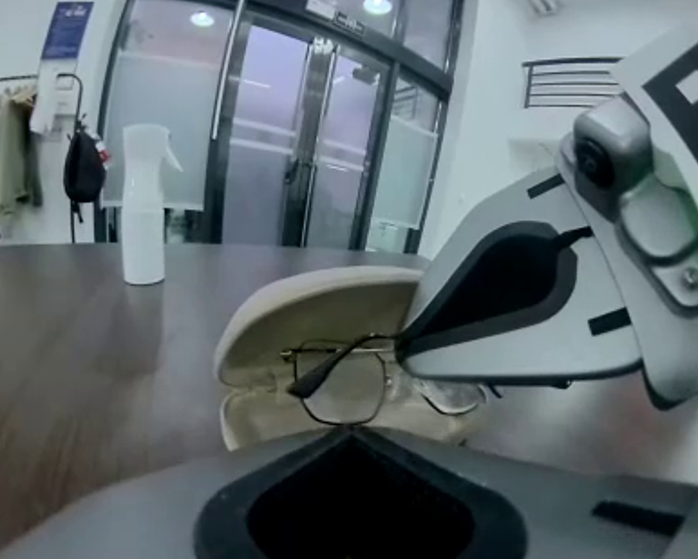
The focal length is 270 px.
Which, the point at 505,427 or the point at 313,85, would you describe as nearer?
the point at 505,427

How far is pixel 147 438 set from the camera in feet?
0.382

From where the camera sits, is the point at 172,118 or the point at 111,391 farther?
the point at 172,118

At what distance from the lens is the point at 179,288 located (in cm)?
31.5

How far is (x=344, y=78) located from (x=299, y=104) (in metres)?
0.548

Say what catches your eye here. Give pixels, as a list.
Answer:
- thin metal-framed glasses [349, 377]
- case [304, 317]

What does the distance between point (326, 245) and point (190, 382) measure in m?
2.744

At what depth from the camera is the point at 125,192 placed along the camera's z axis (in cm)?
26.6

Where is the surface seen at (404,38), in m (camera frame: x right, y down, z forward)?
(0.618, -2.670, 2.453)

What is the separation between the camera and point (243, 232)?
2.399 metres

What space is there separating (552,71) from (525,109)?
2.445 ft

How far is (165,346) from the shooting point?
0.200 m

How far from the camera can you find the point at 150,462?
10.4 centimetres

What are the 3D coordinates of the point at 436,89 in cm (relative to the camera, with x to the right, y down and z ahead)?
(105.3, -228.3, 284.5)

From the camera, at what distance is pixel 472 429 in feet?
0.561

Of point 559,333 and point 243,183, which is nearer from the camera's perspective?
point 559,333

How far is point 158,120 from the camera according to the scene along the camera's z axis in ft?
5.728

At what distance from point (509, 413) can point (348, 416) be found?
14.6 cm
